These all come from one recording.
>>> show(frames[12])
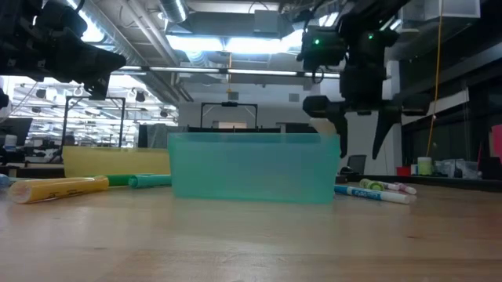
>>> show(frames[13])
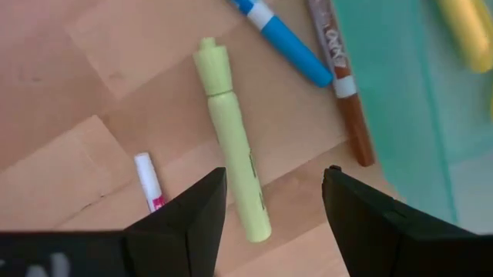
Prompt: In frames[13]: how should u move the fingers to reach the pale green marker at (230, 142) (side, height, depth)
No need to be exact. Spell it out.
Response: left two centimetres / up zero centimetres / forward three centimetres

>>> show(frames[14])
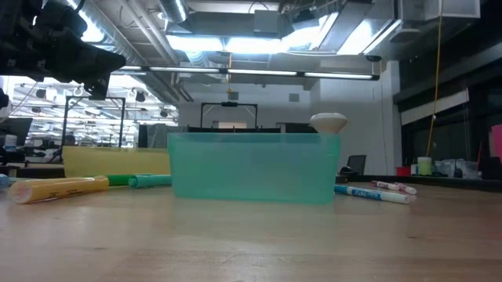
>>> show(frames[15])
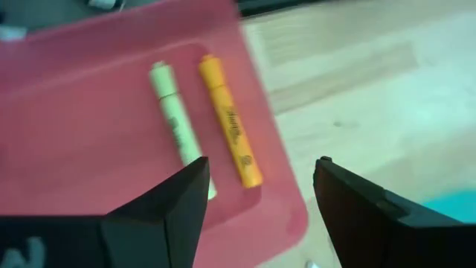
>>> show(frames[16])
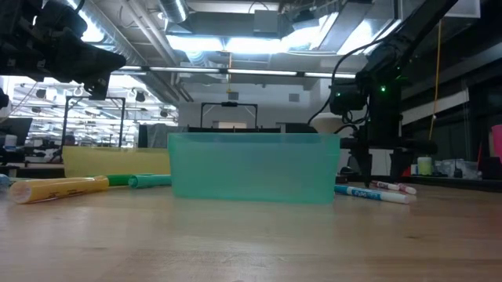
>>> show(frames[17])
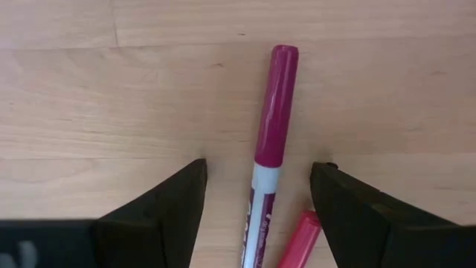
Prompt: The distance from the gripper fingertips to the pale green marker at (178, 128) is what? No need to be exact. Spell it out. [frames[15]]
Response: eleven centimetres

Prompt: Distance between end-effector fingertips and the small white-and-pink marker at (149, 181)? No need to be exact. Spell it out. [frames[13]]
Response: eight centimetres

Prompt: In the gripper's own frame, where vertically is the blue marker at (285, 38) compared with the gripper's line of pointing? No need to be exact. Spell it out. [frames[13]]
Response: up six centimetres

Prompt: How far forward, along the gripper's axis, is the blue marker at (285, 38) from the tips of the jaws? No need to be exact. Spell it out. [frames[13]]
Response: five centimetres

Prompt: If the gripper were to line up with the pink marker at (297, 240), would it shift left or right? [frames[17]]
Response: right

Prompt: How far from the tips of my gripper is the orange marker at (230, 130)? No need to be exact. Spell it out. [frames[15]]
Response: ten centimetres

